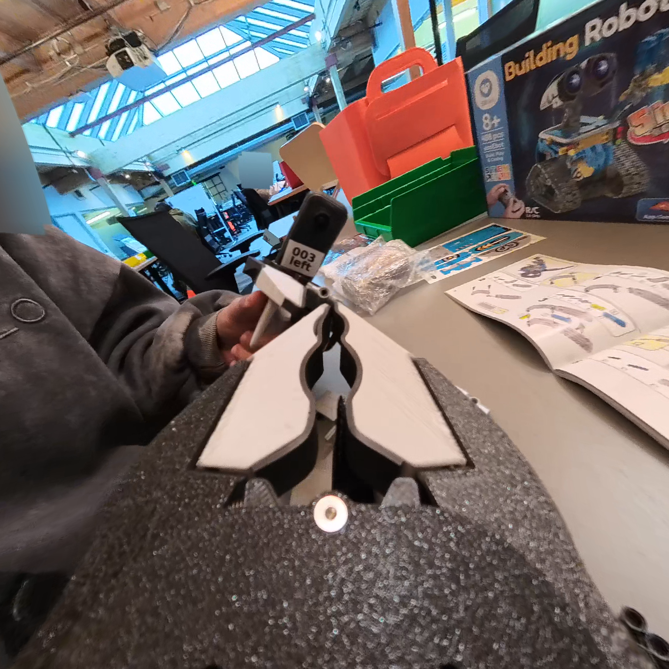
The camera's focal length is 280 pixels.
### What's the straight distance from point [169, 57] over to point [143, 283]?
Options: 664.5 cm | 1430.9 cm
664.5 cm

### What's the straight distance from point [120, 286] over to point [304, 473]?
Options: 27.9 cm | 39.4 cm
39.4 cm

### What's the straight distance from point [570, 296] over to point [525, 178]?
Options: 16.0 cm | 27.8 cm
27.8 cm

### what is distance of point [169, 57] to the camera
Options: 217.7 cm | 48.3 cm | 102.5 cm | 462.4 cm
462.4 cm

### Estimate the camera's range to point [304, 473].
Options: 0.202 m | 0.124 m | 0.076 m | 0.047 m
0.076 m

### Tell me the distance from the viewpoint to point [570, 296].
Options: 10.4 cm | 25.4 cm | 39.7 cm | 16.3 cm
25.4 cm

